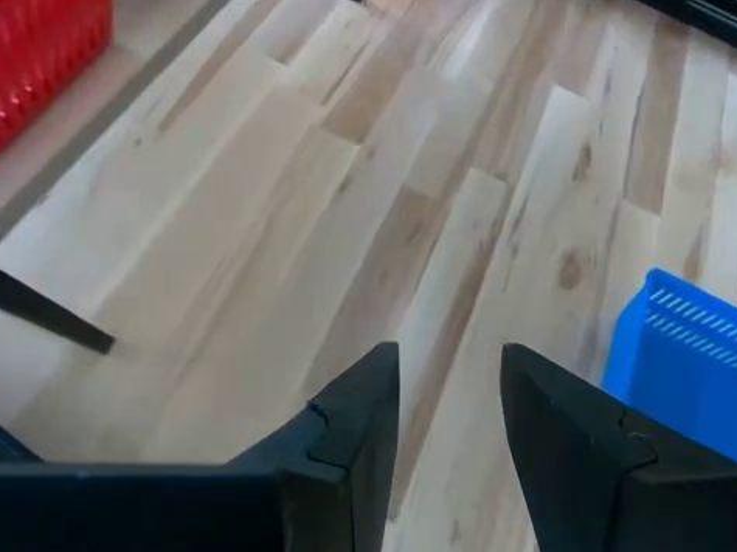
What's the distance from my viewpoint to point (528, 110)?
0.470 m
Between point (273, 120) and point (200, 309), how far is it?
0.171 m
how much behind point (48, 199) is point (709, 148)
0.128 m
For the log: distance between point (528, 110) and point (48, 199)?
0.401 m
